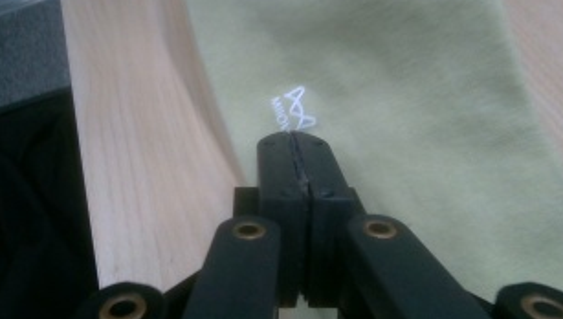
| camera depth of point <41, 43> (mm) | 978 |
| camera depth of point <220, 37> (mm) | 144 |
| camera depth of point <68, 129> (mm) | 252 |
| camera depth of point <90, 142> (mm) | 129 |
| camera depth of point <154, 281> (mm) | 109 |
